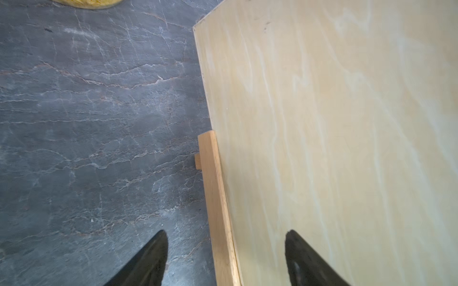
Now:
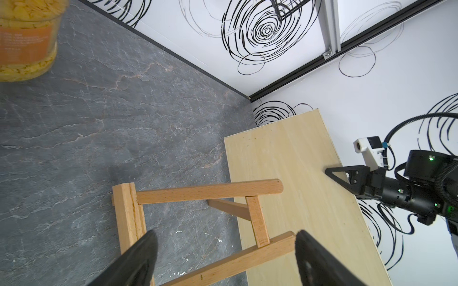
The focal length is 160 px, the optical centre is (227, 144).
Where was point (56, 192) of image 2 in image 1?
[136, 142]
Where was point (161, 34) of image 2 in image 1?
out of view
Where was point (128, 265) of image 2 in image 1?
on the gripper
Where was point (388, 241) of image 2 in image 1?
out of view
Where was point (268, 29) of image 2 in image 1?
out of view
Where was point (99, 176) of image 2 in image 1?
[181, 131]
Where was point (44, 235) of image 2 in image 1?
[122, 194]
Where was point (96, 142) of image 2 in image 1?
[177, 89]
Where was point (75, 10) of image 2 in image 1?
out of view
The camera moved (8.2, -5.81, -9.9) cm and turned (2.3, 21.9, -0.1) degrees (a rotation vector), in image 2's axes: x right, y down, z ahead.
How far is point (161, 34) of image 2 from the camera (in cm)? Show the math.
Match in image 1: out of view, so can't triangulate
Depth by eye ≈ 46.5 cm
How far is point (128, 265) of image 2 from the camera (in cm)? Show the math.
Match in image 1: it moves with the camera, so can't triangulate
Depth by eye ≈ 6.8 cm
